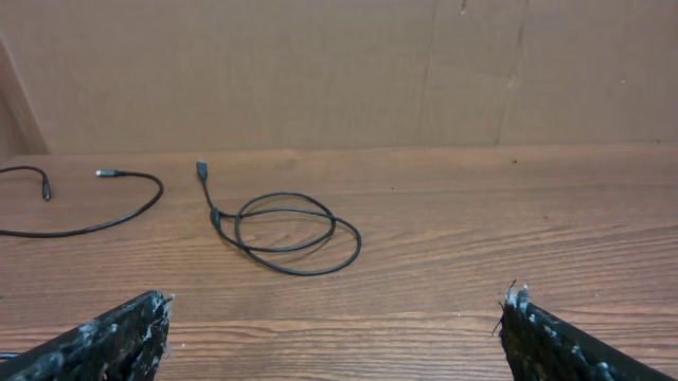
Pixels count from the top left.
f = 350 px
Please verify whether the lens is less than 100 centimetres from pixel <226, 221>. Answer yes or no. yes
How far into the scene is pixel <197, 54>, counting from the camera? about 54.2 centimetres
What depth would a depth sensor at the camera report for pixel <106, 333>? about 7.1 centimetres
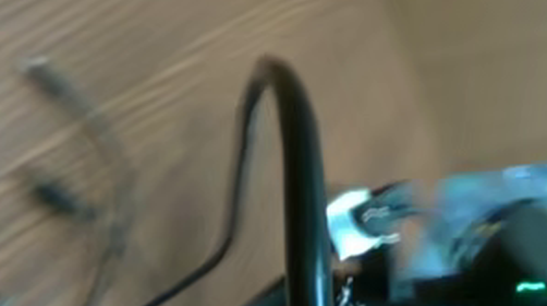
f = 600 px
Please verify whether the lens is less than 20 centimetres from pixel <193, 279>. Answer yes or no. no
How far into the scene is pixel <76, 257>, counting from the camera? about 40.8 centimetres
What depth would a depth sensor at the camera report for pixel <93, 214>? about 42.4 centimetres
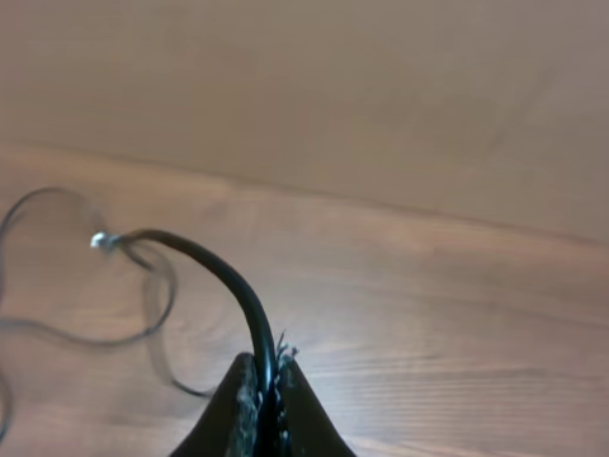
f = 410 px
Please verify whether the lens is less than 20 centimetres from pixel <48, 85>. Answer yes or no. no
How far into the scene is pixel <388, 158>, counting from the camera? about 64.8 centimetres
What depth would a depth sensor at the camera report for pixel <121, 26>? about 46.9 centimetres
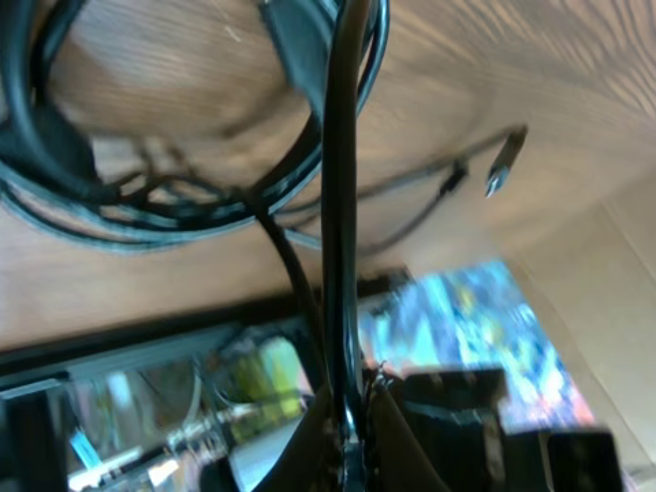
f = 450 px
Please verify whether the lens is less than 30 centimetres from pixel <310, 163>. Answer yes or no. yes
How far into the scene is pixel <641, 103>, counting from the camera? about 36.1 centimetres
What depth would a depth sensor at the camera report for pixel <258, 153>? about 21.1 centimetres
